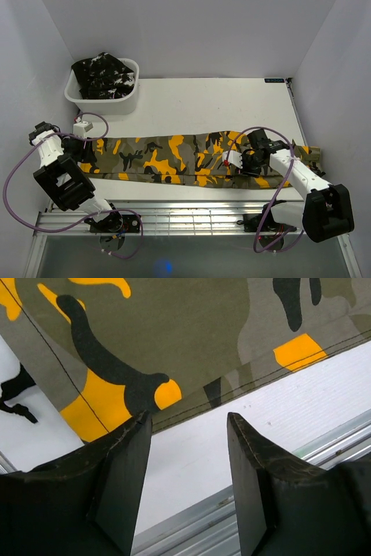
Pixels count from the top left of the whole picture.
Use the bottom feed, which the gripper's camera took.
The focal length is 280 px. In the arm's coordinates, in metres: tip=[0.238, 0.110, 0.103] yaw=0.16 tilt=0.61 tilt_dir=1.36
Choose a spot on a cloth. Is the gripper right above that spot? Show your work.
Cloth: pixel (210, 306)
Spot straight below the gripper: (167, 375)
Gap right in the picture: about 0.036 m
Gap up in the picture: about 0.054 m
Picture right, in the arm's axes = (cos(yaw), sin(yaw)) = (cos(0.16), sin(0.16)) = (0.987, 0.159)
Picture up, in the arm's axes = (-sin(yaw), cos(yaw)) = (-0.159, 0.987)
Move = gap right * picture right + gap up * picture up = 0.036 * (0.987, 0.159) + 0.054 * (-0.159, 0.987) = (0.027, 0.059) m
New position = tip + move = (0.238, 0.110) + (0.027, 0.059) = (0.265, 0.169) m
Length of the move = sqrt(0.027^2 + 0.059^2) = 0.065 m
Lined up (within 0.02 m)? 0.065 >= 0.02, so no
